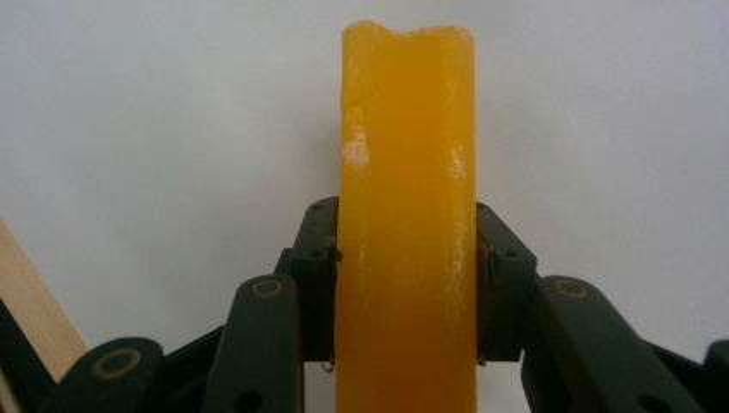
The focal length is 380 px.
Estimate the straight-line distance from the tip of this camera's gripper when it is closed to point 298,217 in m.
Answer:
0.045

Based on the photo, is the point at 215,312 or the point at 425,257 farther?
the point at 215,312

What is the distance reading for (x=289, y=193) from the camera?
0.142 metres

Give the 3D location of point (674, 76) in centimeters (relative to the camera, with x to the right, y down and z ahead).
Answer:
(12.0, -5.0, 14.3)

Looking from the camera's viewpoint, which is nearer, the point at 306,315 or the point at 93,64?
the point at 306,315

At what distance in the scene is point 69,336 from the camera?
139 mm

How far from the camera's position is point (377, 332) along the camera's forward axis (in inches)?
2.88

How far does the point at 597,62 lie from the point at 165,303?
0.619 ft

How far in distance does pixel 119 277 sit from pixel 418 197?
0.128 meters

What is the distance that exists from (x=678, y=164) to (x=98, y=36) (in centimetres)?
23.0

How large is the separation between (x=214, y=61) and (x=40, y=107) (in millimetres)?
70

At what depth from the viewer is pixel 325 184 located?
14.3cm

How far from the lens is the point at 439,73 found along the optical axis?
67 mm

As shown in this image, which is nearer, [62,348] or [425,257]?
[425,257]

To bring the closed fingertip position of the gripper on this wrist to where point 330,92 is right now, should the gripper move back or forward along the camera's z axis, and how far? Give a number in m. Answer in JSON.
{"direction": "forward", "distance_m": 0.032}

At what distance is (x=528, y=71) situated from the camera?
0.143 metres

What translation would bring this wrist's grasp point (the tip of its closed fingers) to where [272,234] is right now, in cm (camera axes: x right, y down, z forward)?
(-4.3, 0.4, 2.9)

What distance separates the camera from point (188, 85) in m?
0.146

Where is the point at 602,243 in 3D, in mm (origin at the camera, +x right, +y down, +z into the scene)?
(89, 14, 139)

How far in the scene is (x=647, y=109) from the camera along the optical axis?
5.59 inches

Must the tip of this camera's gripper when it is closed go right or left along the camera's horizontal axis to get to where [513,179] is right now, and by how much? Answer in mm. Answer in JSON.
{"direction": "right", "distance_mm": 48}

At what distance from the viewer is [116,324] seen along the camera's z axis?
0.456 feet

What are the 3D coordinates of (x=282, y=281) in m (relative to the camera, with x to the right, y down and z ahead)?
(-0.016, 0.015, 0.073)

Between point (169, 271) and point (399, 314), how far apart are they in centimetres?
10.5
